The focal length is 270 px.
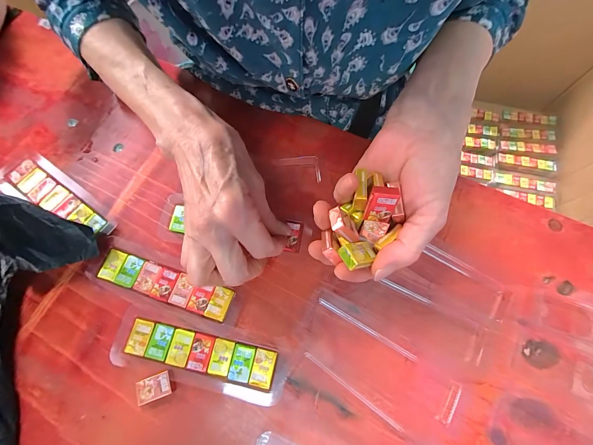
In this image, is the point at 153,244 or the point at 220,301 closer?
the point at 220,301

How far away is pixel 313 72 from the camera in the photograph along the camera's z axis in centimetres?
21.1

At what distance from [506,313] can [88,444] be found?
0.341 metres

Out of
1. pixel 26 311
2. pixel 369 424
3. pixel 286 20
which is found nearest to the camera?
pixel 286 20

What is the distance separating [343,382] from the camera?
211mm

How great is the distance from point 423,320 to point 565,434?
12.3 centimetres

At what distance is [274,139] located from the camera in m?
0.284

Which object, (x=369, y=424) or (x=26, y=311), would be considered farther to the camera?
(x=26, y=311)

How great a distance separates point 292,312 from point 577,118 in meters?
0.802

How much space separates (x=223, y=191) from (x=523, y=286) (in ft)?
0.836

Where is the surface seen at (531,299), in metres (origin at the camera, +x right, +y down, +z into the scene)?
(0.197, 0.064, 0.226)

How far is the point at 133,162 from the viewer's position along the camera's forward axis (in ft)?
0.904

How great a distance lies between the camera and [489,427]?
20.0cm

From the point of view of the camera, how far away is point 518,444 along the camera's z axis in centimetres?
19.8

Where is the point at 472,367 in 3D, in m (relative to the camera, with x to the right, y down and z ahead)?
(0.139, 0.114, 0.213)

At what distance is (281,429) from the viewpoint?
0.198 m

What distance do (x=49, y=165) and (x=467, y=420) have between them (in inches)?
17.05

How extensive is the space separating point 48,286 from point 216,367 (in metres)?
0.170

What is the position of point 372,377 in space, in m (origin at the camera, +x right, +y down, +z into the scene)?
(0.060, 0.121, 0.212)

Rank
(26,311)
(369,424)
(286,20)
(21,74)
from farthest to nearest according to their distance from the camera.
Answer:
(21,74) → (26,311) → (369,424) → (286,20)

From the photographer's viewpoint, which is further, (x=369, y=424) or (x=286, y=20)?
(x=369, y=424)

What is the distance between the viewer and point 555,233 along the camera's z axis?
0.244 metres

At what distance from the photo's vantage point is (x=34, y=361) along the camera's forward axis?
8.56 inches
